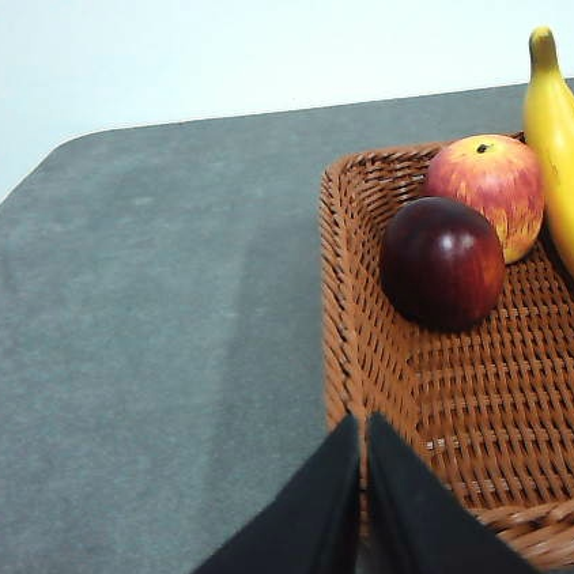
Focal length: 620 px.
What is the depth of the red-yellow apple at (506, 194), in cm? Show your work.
Real span ≈ 7.0 cm
Edges: (448, 144), (541, 225)
Apparent span = √((541 - 448)² + (225 - 144)²) = 123 px
Depth = focal length × real span / apparent span = 620 × 7.0 / 123 = 35.3 cm
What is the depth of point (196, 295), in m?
0.385
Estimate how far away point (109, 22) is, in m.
0.633
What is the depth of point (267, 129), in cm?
65.5
